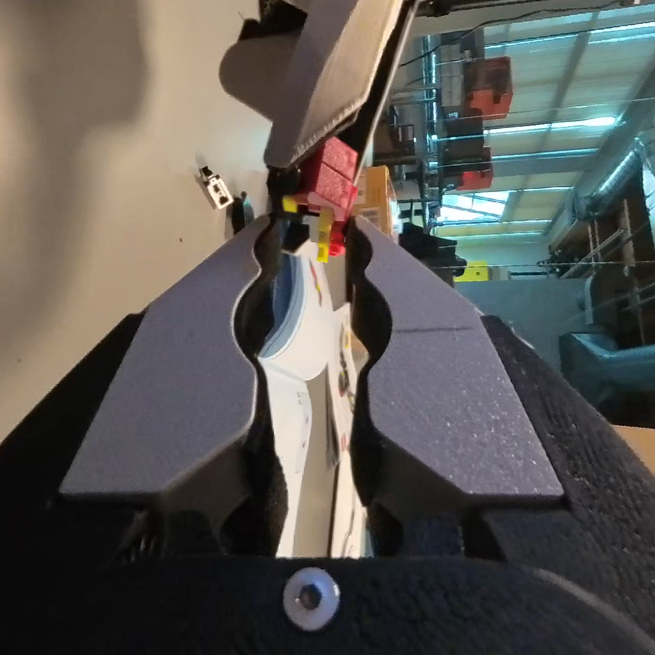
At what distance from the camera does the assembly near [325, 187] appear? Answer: 11.5 cm.
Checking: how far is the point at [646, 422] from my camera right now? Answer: 496.1 cm.
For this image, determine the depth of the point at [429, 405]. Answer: 7.9 cm.
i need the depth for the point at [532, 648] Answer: 5.2 cm.
